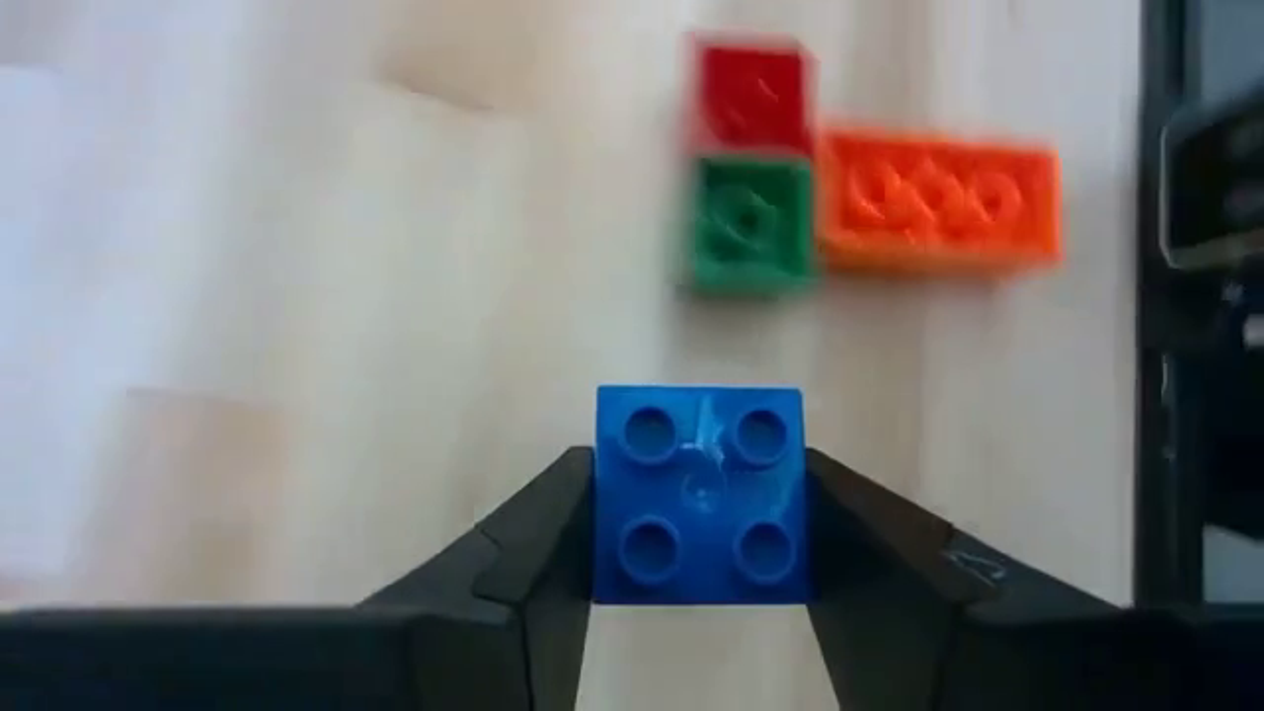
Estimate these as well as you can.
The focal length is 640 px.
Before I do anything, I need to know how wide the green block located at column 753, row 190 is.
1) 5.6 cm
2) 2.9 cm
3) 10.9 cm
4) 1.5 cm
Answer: 2)
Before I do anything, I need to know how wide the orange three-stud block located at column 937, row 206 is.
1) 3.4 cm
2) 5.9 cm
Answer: 1)
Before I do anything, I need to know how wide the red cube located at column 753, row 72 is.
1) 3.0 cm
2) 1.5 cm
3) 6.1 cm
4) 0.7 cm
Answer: 1)
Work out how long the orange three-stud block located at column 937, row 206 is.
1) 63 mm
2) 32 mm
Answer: 1)
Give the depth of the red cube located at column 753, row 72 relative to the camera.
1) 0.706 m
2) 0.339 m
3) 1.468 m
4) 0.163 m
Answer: 4)
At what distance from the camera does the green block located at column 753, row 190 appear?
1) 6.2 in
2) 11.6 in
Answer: 1)
